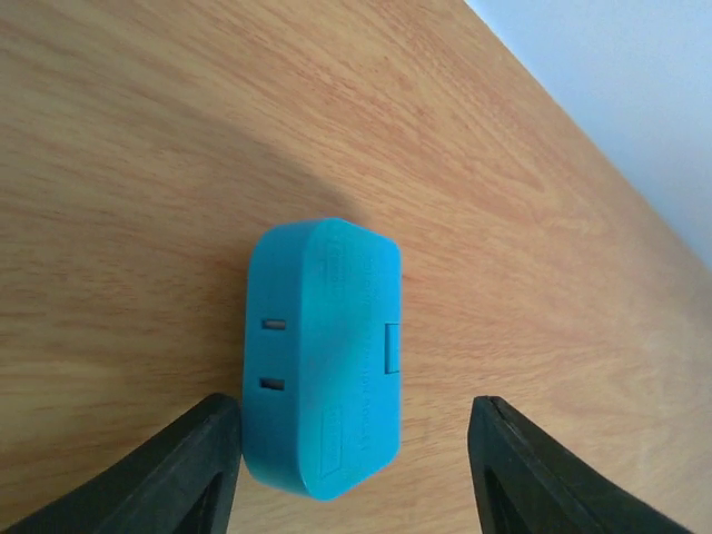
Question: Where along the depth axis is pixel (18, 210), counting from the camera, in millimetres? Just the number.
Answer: 83

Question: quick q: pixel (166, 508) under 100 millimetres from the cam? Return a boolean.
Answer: true

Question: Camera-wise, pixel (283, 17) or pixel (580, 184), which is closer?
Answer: pixel (283, 17)

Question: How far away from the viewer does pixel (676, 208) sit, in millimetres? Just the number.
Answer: 461

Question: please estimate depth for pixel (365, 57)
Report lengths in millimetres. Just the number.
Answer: 157

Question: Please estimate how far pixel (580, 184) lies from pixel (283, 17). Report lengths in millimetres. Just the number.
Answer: 250

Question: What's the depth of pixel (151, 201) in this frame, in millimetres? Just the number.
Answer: 101

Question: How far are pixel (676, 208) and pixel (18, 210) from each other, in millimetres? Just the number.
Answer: 560

